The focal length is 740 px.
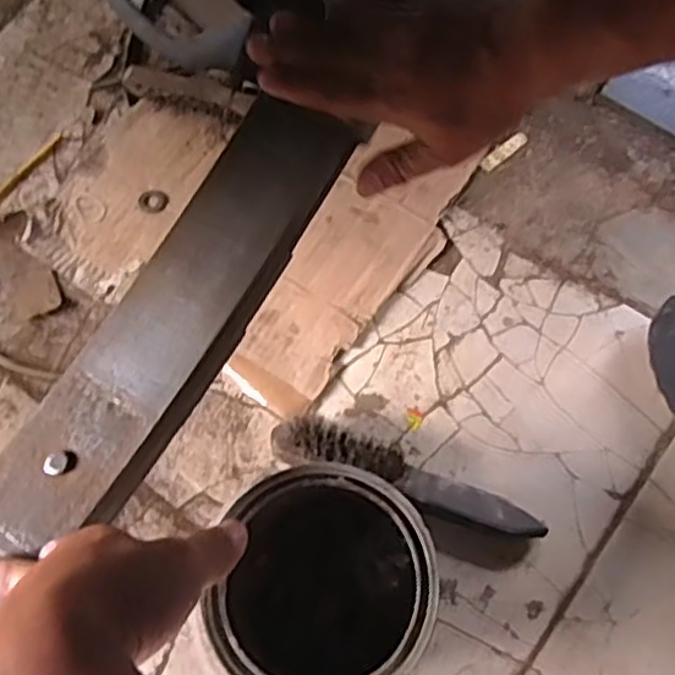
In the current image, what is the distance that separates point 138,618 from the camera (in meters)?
0.267

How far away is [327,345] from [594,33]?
1.280 ft

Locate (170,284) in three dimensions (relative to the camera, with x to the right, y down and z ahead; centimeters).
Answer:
(-9.8, -3.1, 43.6)

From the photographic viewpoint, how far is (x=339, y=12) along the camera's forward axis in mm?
432

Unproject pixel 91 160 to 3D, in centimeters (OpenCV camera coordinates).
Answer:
(-24.8, -17.8, 74.4)

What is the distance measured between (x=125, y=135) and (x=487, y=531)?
524 mm

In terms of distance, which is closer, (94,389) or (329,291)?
(94,389)

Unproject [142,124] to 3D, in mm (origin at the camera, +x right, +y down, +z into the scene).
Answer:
(-201, -221, 761)

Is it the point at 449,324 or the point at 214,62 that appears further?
the point at 214,62

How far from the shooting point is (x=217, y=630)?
0.465 meters

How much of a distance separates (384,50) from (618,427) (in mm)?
403

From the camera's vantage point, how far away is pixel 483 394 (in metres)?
0.668

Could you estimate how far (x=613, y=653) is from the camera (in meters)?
0.580

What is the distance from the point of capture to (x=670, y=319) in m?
0.633

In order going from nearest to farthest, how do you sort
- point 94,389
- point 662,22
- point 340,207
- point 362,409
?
point 662,22
point 94,389
point 362,409
point 340,207

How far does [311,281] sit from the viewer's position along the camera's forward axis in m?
0.707

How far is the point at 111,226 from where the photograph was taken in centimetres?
72.0

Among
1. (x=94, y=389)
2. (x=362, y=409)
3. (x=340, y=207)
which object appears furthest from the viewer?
(x=340, y=207)

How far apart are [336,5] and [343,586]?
0.419 m

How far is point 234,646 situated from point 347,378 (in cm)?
27.6

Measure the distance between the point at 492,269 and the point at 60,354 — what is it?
41.8cm

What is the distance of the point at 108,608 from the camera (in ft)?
0.822

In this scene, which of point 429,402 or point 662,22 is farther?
point 429,402
